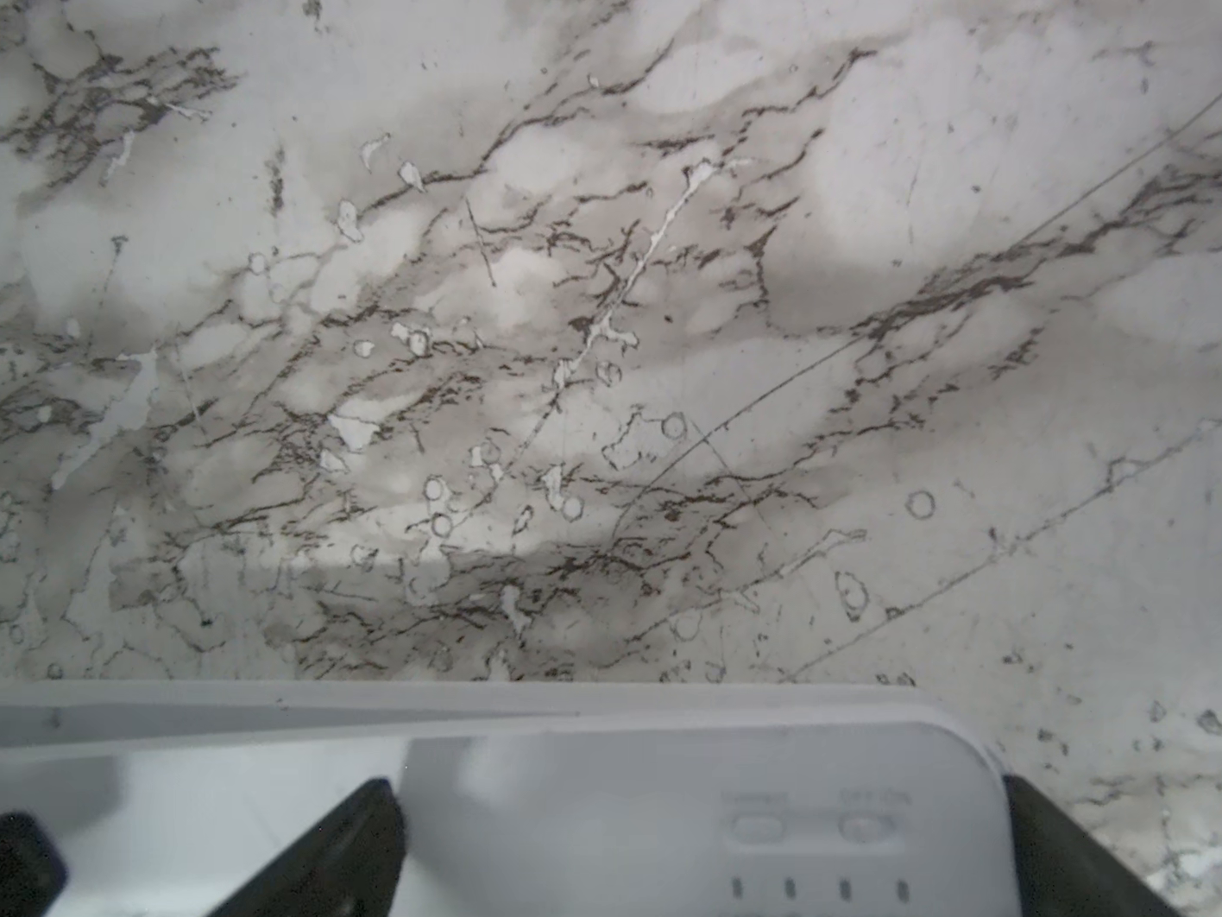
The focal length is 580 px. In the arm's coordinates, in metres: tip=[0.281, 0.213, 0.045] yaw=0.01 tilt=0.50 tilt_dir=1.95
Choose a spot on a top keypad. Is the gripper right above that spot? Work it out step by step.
Top keypad: at (689, 844)
Where the gripper would land: (695, 824)
Gap right in the image ≈ 0.001 m
Gap up in the image ≈ 0.002 m
Image right, in the arm's axes = (cos(yaw), sin(yaw)) = (cos(0.01), sin(0.01)) = (1.000, 0.010)
Image up, in the arm's axes = (-sin(yaw), cos(yaw)) = (-0.010, 1.000)
Move = gap right · image right + gap up · image up = 0.001 · (1.000, 0.010) + 0.002 · (-0.010, 1.000) = (0.001, 0.002) m
New position = tip + move = (0.281, 0.213) + (0.001, 0.002) = (0.282, 0.215) m
Length of the move = √(0.001² + 0.002²) = 0.002 m
Lined up (within 0.02 m)? 0.002 < 0.02, so yes
